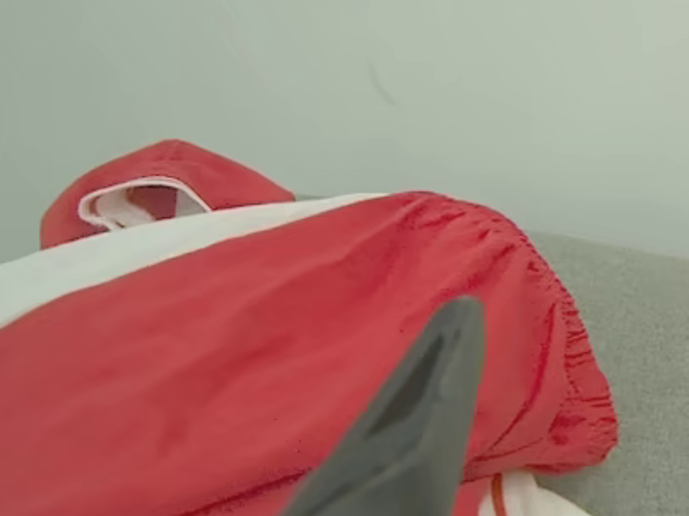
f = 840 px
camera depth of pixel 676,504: 26.0 cm.
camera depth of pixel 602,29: 54.3 cm.
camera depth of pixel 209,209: 33.8 cm.
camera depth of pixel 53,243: 33.5 cm.
